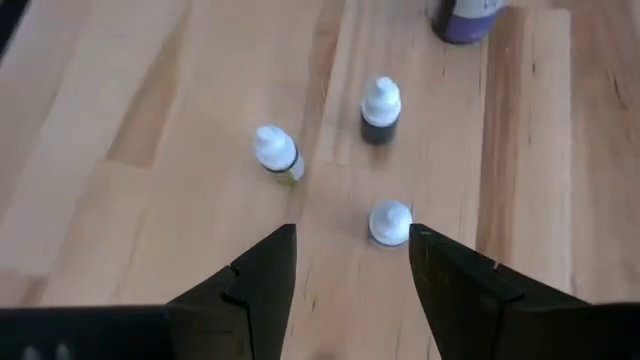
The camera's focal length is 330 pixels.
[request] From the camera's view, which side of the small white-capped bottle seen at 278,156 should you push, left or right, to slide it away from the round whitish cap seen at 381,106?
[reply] Right
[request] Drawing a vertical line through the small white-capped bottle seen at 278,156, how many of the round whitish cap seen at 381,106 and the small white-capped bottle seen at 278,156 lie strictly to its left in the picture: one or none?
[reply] None
